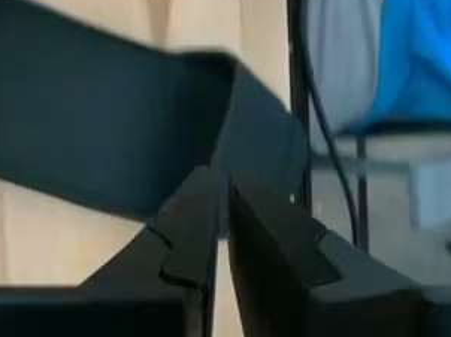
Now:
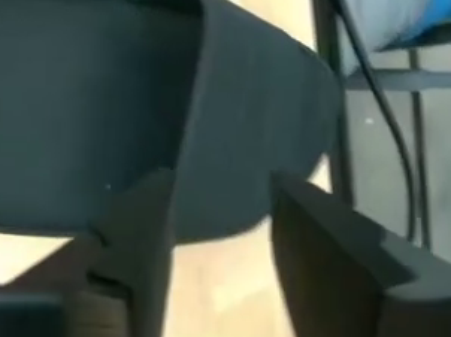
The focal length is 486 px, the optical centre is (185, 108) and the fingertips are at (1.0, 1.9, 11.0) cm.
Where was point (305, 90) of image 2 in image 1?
[286, 143]
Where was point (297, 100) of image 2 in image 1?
[281, 147]
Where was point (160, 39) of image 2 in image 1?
[196, 90]
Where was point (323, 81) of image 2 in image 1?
[297, 138]
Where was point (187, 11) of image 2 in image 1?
[217, 73]
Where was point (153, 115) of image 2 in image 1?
[185, 144]
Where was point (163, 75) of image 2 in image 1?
[196, 116]
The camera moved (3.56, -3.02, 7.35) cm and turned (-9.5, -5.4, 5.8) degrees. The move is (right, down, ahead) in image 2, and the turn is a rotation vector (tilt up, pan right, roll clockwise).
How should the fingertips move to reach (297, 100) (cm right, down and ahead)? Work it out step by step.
In image 1: (281, 147)
Lens distortion: small
With the camera's turn undone = (281, 147) rotated by (9.5, 5.4, -5.8) degrees = (329, 54)
Disparity in y = 54 - 100 = -46 px
Pixels from centre = 54 - 108 = -54 px
Depth = (focal length · move down - pixels from centre · move ahead) / disparity = (486 · (-3.02) - (-54) · 7.35) / (-46) = (-1467.72 - (-396.9)) / (-46) = -1070.82 / (-46) = 23.3 cm
Right of the camera = (x - centre x) · depth / focal length = (297 - 185) · 23.3 / 486 = 5.4 cm
Down from the camera = (y - centre y) · depth / focal length = (100 - 108) · 23.3 / 486 = -0.4 cm
Offset = (right, down, depth) - fingertips = (5.4, -0.4, 23.3) - (1.0, 1.9, 11.0) = (4.4, -2.3, 12.3) cm
If I closed now, would that point be between the fingertips? no
